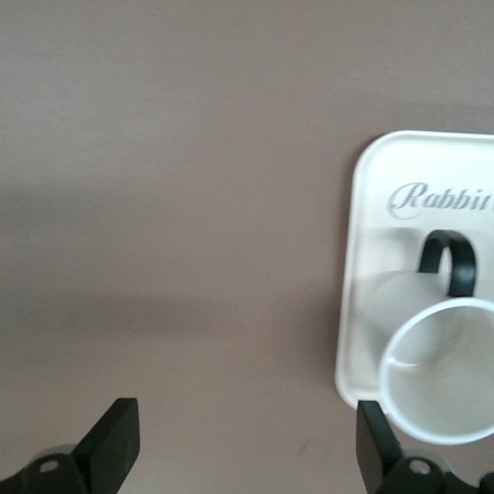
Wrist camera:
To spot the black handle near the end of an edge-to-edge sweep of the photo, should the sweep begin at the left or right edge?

left

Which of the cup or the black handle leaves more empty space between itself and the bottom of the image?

the black handle

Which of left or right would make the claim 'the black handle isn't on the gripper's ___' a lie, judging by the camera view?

right

